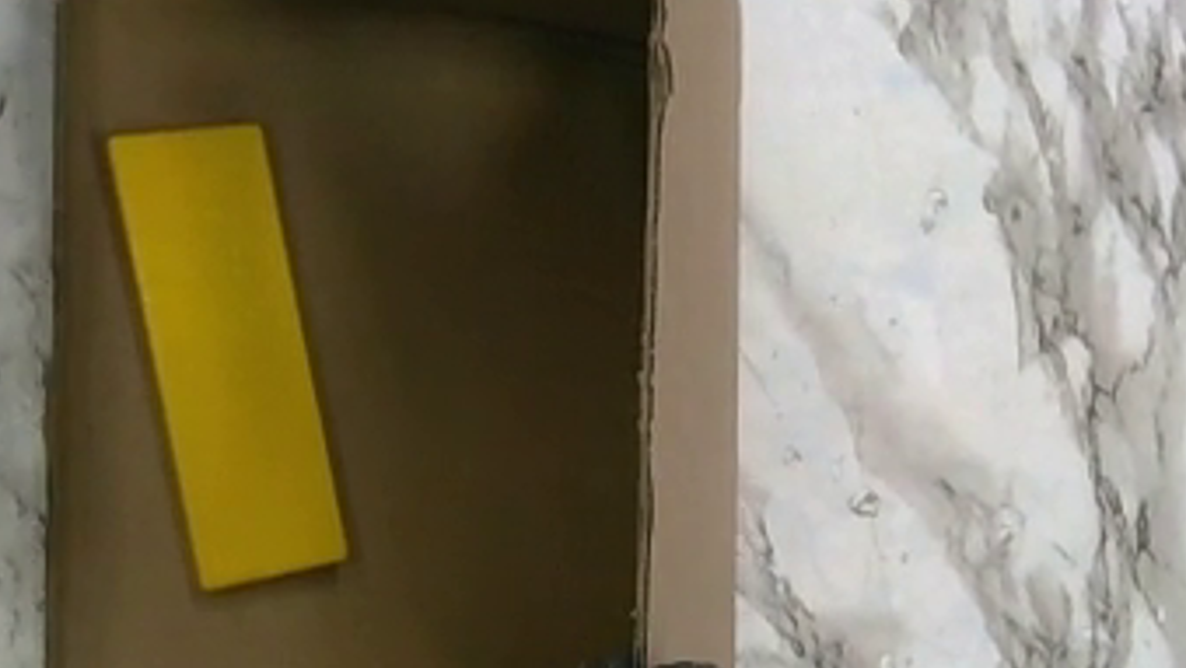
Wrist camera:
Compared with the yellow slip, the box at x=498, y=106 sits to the right in the photo.
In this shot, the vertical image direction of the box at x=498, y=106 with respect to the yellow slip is up.
